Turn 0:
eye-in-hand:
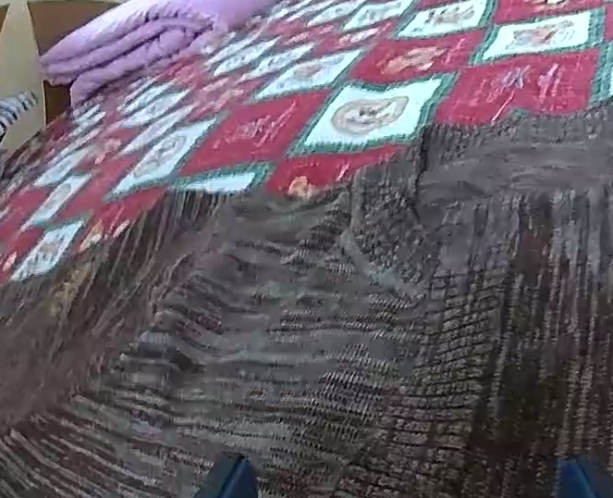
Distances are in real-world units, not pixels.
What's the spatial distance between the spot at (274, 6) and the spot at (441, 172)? 96.5 cm.
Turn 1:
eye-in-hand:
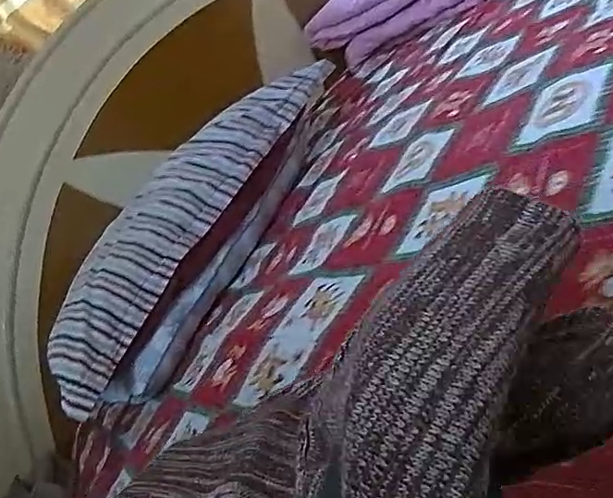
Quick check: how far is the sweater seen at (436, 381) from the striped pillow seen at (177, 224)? 69.6 cm.
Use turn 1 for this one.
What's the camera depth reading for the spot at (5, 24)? 104.6 cm.
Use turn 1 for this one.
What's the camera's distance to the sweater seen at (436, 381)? 9.6 cm.
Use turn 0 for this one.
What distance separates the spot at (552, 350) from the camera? 13.7 cm.
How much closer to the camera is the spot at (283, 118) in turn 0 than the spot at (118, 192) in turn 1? 69.5 cm.
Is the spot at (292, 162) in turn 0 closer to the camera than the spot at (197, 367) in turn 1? Yes.
